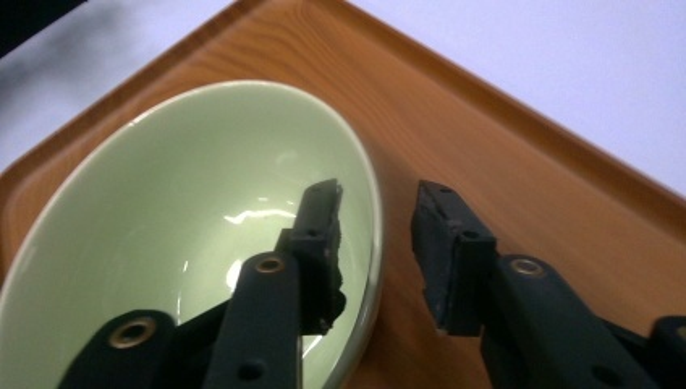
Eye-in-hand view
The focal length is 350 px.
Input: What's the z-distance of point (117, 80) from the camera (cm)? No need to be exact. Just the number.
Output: 28
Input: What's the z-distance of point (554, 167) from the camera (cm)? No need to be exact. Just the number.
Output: 15
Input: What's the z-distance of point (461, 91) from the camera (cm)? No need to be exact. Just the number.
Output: 18
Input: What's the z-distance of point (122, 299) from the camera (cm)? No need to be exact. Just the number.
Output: 16
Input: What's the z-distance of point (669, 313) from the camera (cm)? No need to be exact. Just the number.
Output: 12
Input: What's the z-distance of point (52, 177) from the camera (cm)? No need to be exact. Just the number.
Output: 24
